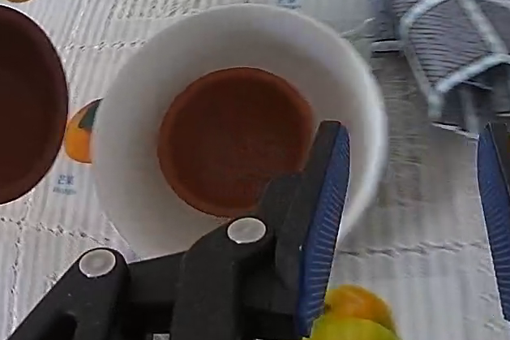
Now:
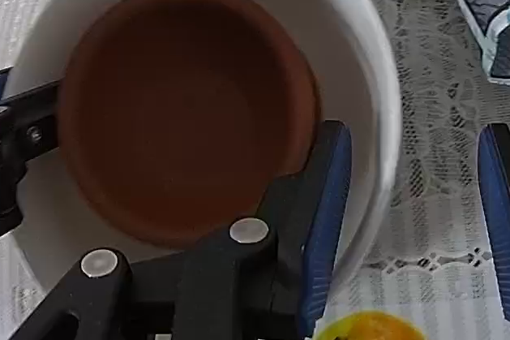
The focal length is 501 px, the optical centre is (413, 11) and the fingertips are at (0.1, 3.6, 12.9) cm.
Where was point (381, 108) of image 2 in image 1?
[367, 144]
